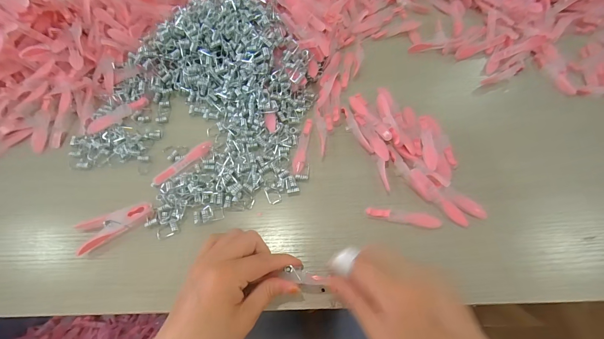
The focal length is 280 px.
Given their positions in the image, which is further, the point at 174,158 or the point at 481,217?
the point at 174,158

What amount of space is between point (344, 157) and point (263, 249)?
0.493 feet

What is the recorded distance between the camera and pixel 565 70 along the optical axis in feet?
1.283

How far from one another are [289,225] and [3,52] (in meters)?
0.453

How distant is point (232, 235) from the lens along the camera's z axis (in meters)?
0.271

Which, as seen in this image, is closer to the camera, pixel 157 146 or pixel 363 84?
pixel 157 146

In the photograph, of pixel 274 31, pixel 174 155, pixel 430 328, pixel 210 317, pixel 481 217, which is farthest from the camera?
pixel 274 31

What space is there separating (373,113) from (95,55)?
15.63 inches

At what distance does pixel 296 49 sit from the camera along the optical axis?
37.7cm

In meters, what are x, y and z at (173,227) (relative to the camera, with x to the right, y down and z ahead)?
(-0.138, 0.063, 0.303)

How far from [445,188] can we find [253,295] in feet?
0.751

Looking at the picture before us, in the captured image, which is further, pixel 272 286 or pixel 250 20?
pixel 250 20

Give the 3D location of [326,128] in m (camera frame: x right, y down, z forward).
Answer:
(0.031, -0.053, 0.361)

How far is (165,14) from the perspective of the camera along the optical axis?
0.430 meters

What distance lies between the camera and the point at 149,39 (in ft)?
1.323

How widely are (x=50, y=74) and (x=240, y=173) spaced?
0.305 meters

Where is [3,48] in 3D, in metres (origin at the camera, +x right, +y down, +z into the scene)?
(-0.398, -0.161, 0.378)

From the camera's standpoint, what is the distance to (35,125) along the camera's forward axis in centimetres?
35.1

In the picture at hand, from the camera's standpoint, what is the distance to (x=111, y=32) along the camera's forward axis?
41.1cm

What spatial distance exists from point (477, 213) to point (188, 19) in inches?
17.00

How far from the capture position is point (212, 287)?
21.8cm

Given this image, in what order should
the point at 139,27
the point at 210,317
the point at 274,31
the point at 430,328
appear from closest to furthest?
1. the point at 430,328
2. the point at 210,317
3. the point at 274,31
4. the point at 139,27

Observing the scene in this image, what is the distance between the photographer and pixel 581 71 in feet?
1.320
